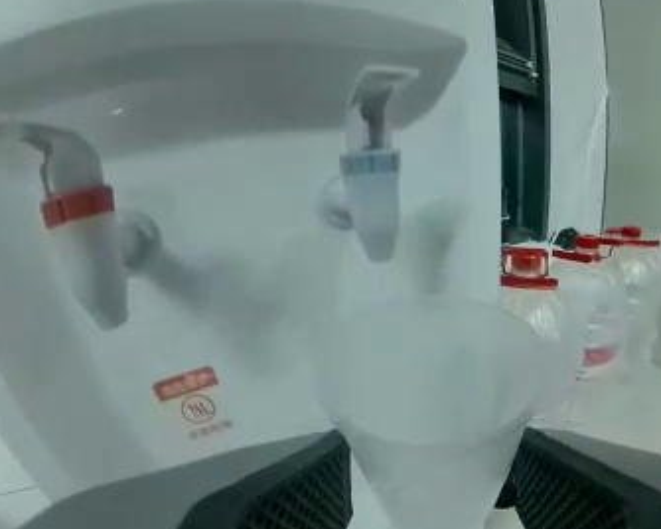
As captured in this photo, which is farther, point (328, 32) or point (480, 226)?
point (480, 226)

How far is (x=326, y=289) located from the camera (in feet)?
0.56

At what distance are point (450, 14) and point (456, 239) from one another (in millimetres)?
130

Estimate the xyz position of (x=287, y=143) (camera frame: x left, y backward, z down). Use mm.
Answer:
(22, -141, -56)

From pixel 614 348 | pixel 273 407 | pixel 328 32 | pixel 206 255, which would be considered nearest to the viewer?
pixel 328 32

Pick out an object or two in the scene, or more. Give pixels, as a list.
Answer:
- blue tap (369, 180)
- white water dispenser (198, 20)
- translucent cup (429, 399)
- red tap (79, 227)

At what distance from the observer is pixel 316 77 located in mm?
130

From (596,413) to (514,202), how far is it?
951mm

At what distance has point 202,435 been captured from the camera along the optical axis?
0.16 metres

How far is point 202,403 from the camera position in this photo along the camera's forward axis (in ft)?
0.51

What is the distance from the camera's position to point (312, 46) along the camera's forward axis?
0.12 m

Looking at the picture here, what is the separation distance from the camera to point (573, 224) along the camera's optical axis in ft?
2.93

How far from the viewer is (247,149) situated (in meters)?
0.14

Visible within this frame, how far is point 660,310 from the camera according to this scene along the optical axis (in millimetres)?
588

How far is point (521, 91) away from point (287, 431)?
1310mm

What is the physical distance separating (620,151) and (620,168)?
64 mm

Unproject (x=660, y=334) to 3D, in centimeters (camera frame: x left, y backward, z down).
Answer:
(-110.4, -59.2, 23.6)

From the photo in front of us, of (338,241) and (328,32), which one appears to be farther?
(338,241)
